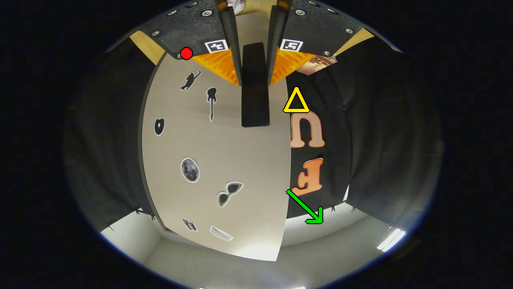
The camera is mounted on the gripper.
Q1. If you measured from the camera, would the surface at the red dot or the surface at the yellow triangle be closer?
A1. surface at the red dot

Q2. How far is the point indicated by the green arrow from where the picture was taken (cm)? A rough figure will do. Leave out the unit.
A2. 104

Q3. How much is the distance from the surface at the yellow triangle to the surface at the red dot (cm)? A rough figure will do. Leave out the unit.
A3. 92

